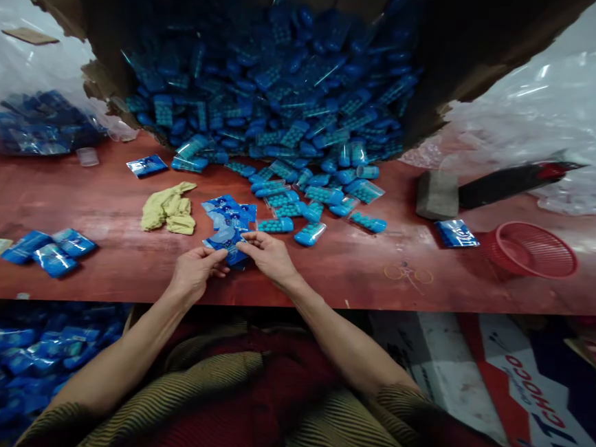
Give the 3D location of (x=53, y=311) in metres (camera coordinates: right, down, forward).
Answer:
(-0.541, 0.264, 0.360)

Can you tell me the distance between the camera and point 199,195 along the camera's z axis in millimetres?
408

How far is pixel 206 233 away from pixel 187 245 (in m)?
0.05

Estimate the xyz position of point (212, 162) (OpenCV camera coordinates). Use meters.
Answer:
(-0.187, -0.179, 0.446)

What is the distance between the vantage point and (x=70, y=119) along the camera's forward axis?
0.33 m

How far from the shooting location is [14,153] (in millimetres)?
301

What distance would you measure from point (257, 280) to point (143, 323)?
0.599ft

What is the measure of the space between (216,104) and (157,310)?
504 mm

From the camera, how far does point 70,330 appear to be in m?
0.34

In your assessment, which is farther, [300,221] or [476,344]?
[476,344]

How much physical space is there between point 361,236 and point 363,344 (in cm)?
24.1

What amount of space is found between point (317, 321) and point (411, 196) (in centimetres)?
42.9

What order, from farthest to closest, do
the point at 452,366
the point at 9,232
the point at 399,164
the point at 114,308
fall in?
the point at 452,366 → the point at 399,164 → the point at 114,308 → the point at 9,232

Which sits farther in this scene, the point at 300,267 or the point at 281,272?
the point at 300,267

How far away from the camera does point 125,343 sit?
0.20 m

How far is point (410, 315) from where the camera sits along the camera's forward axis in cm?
90.2

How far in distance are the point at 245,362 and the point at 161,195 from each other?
0.37m

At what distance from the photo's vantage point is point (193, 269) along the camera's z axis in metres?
0.27

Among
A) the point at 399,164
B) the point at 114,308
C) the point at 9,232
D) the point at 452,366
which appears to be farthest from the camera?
the point at 452,366

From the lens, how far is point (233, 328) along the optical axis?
374 mm

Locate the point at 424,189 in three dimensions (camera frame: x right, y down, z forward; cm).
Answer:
(26.5, -10.0, 56.9)

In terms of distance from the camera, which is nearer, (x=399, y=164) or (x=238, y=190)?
(x=238, y=190)

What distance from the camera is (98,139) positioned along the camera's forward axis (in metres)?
0.39
